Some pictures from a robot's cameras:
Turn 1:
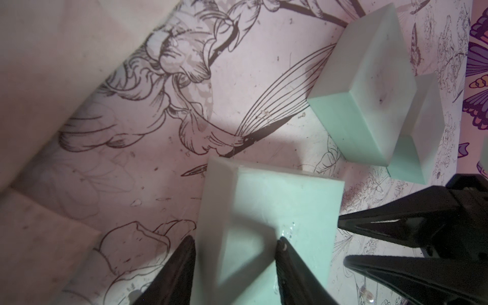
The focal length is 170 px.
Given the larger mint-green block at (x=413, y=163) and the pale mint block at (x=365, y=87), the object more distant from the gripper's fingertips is the larger mint-green block.
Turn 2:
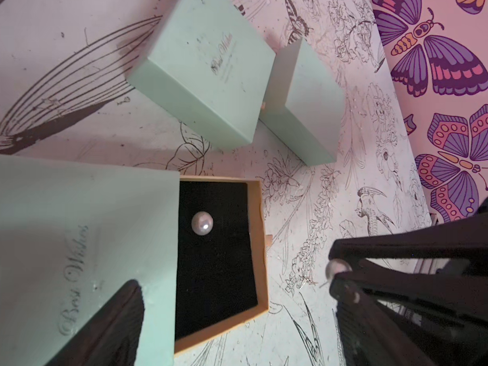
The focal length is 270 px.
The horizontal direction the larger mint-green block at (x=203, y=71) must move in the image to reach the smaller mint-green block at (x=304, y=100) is right.
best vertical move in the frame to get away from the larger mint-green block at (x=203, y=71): down
